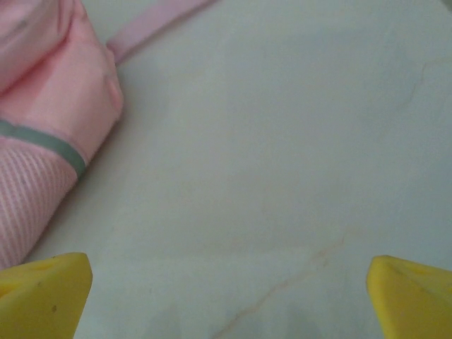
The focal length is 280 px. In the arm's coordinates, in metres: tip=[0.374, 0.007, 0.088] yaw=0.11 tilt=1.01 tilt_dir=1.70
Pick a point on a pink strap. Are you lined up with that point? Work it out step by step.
Pink strap: at (152, 25)
Going straight down, the gripper lands at: (230, 296)
Error right in the picture ≈ -0.082 m
Error up in the picture ≈ 0.261 m
Picture right, in the arm's axes = (cos(yaw), sin(yaw)) = (cos(0.11), sin(0.11)) = (0.994, 0.110)
Picture up, in the arm's axes = (-sin(yaw), cos(yaw)) = (-0.110, 0.994)
Move = error right · picture right + error up · picture up = -0.082 · (0.994, 0.110) + 0.261 · (-0.110, 0.994) = (-0.110, 0.250) m
Target = tip + move = (0.374, 0.007) + (-0.110, 0.250) = (0.264, 0.257) m
Length of the move = √((-0.110)² + 0.250²) = 0.273 m
Lined up (within 0.02 m)? 0.273 ≥ 0.02, so no
